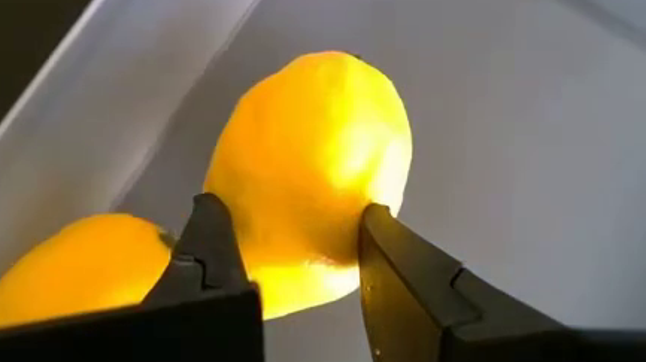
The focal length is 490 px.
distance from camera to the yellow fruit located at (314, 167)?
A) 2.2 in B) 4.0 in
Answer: B)
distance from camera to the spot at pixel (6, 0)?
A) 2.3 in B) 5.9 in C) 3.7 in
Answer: B)
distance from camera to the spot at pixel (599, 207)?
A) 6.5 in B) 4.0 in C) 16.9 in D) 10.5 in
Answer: A)
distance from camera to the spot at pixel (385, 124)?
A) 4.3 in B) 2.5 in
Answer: A)
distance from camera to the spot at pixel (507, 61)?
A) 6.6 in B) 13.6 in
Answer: A)
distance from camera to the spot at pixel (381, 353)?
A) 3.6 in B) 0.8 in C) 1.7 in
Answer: A)
